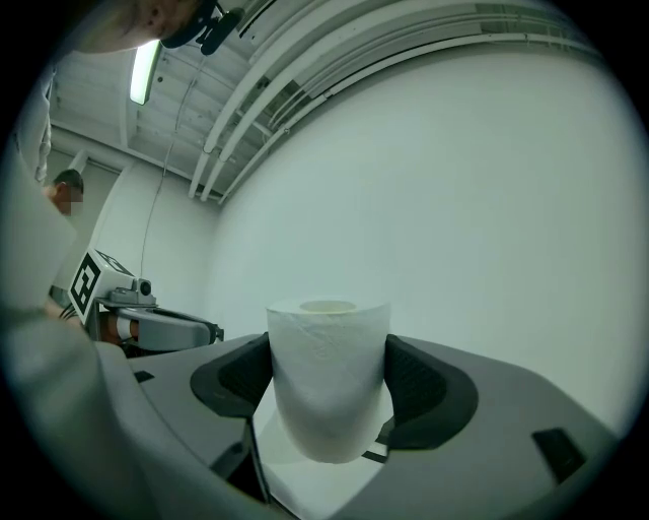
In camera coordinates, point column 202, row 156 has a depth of 42.6 inches.
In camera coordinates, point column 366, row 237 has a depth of 15.0 inches.
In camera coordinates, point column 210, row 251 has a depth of 69.1 inches.
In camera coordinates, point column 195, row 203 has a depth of 67.3 inches.
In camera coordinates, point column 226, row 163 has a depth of 60.0 inches.
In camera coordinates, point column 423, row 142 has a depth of 13.0 inches.
